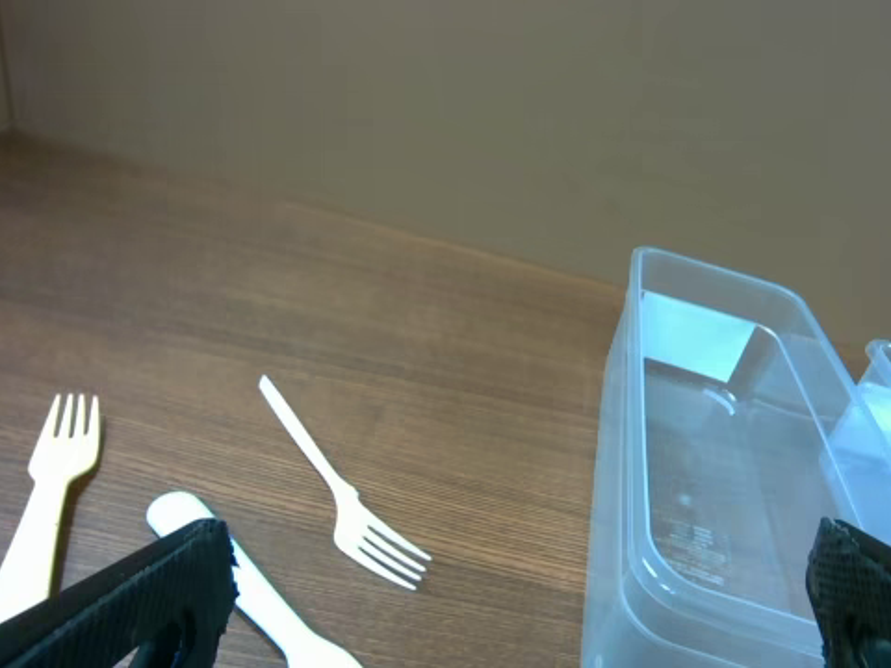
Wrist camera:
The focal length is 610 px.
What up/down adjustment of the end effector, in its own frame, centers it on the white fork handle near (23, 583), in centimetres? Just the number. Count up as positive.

-11.5

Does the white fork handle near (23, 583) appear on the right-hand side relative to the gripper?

No

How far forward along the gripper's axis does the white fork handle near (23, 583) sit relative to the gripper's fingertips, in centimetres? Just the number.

9.4

